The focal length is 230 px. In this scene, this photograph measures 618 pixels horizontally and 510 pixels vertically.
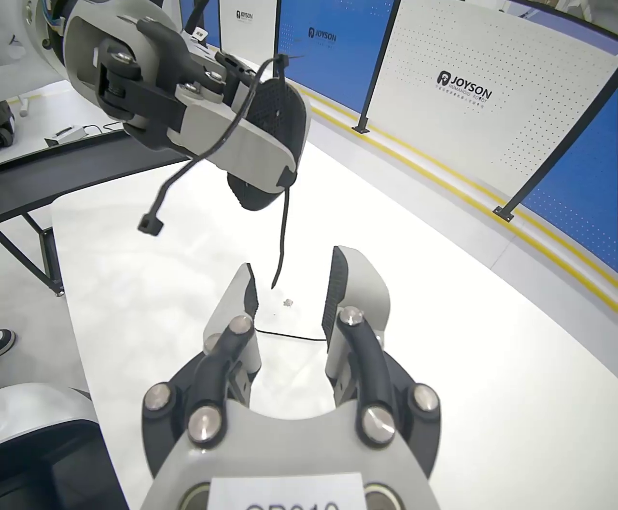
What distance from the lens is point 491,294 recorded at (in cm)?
39.2

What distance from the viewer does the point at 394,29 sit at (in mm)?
1468

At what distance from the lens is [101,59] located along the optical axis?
0.081 metres

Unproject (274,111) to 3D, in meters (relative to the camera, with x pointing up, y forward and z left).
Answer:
(0.065, 0.103, 0.012)

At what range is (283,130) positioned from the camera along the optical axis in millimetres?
103

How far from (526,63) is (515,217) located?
2.938 ft

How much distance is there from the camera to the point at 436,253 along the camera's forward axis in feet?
1.425

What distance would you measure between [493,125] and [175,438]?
1.966 m

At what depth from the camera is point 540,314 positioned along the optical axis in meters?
0.378

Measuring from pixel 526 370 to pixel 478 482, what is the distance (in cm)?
17.6

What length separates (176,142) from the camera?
101 millimetres

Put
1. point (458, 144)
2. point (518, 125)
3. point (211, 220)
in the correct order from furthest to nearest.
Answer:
point (458, 144)
point (518, 125)
point (211, 220)

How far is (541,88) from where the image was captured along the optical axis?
1085 millimetres

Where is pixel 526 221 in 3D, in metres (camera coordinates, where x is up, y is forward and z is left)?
(0.231, 1.457, -1.493)

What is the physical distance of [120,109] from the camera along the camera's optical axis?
0.303 feet

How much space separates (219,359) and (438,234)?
505mm

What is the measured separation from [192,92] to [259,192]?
50 millimetres

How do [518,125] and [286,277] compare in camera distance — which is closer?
[286,277]

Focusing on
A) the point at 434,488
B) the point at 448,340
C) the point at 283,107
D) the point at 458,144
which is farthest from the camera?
the point at 458,144

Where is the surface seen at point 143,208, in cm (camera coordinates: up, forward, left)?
(8.2, 40.2, 27.5)

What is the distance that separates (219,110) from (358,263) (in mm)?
87

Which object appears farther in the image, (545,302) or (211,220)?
(545,302)
